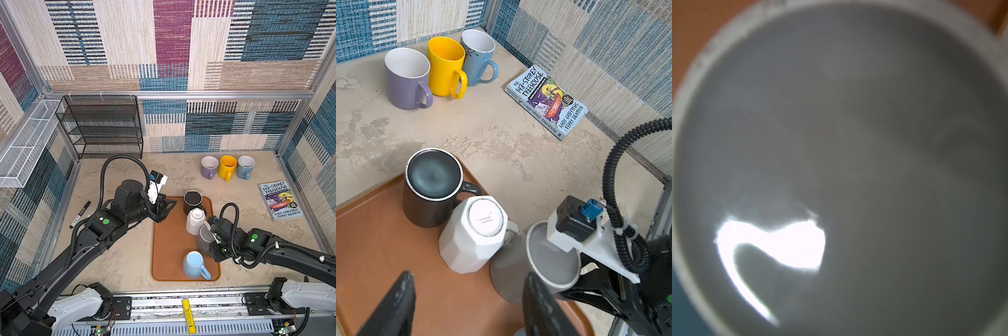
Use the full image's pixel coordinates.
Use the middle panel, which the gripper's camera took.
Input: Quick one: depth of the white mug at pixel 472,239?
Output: Somewhere near 0.268 m.
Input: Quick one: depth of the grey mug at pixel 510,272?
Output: Somewhere near 0.313 m.
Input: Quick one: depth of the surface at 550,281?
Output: Somewhere near 0.277 m.
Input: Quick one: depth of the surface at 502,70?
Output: Somewhere near 0.663 m.
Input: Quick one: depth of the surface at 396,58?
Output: Somewhere near 0.424 m.
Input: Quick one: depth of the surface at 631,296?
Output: Somewhere near 0.241 m.
